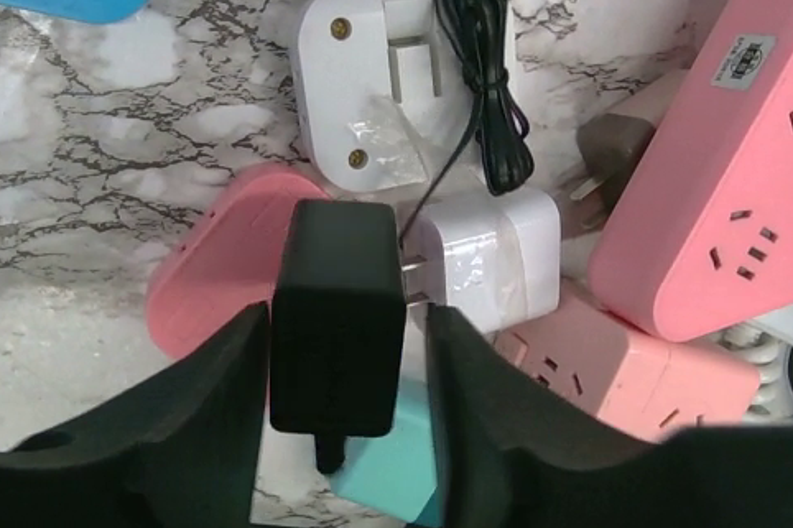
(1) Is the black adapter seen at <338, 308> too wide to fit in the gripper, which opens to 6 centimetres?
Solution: no
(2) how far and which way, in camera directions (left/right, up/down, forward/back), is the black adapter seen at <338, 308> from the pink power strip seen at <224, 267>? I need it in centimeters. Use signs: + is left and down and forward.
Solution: -3.6, 0.6, -5.2
